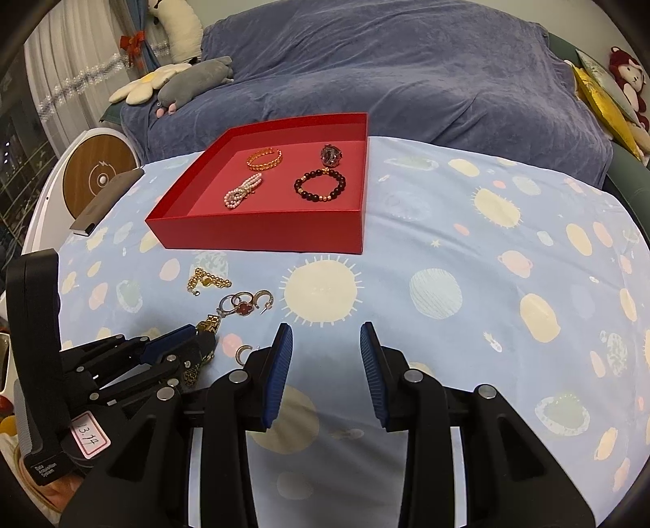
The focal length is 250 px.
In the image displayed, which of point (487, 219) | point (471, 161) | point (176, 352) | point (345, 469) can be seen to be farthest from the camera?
point (471, 161)

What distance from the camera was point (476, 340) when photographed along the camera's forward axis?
15.6cm

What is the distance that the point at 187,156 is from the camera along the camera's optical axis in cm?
44.6

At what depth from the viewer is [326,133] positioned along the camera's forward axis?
0.357 metres

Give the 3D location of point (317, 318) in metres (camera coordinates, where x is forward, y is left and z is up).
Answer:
(0.188, 0.006, -0.042)

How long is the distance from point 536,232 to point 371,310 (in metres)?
0.219

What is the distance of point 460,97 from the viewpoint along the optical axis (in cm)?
57.4

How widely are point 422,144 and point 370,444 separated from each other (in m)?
0.384

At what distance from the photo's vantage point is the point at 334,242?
212 mm

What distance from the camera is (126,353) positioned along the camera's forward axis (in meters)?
0.130

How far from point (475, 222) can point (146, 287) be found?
14.55 inches

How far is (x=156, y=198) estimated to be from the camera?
0.354 metres

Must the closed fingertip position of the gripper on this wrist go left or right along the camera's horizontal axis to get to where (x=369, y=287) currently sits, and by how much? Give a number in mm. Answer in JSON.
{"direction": "right", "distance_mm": 34}

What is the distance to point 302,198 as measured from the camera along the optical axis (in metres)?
0.283

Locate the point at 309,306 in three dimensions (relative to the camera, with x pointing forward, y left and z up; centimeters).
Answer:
(19.6, 1.3, -3.4)

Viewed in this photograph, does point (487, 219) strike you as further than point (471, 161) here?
No

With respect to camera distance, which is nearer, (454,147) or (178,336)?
(178,336)

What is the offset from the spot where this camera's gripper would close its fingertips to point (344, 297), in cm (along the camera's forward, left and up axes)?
(6.7, -1.4, 0.9)

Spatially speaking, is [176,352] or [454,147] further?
[454,147]

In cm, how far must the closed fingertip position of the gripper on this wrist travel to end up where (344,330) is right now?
5.3

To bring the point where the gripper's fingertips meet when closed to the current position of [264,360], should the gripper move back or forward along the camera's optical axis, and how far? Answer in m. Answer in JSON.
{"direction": "back", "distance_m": 0.041}

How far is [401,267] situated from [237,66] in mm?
1481

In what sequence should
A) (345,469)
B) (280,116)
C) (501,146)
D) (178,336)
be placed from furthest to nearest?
(280,116), (501,146), (178,336), (345,469)

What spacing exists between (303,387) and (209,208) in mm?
254

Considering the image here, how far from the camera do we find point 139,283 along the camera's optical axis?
0.236 m

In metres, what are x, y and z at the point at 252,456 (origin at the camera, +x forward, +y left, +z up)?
(0.125, 0.049, -0.129)

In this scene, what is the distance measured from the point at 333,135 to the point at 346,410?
0.369 m
